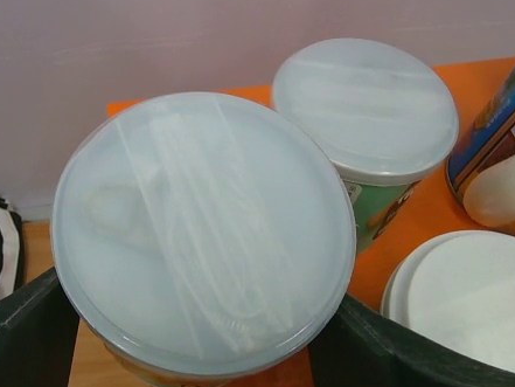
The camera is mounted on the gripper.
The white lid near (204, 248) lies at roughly 11 centimetres from the camera.
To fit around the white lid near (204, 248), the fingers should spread 8 centimetres.
